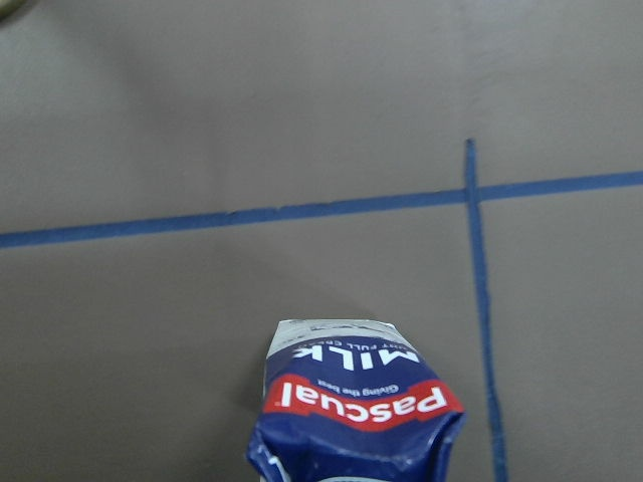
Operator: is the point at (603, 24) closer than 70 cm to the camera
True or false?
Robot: True.
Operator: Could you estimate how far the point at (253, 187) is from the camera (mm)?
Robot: 318 mm.
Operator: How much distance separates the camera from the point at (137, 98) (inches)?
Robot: 13 in.
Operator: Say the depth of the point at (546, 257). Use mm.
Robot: 321 mm.
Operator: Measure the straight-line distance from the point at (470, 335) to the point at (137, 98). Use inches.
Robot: 11 in.
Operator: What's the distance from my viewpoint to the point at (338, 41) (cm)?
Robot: 32 cm.
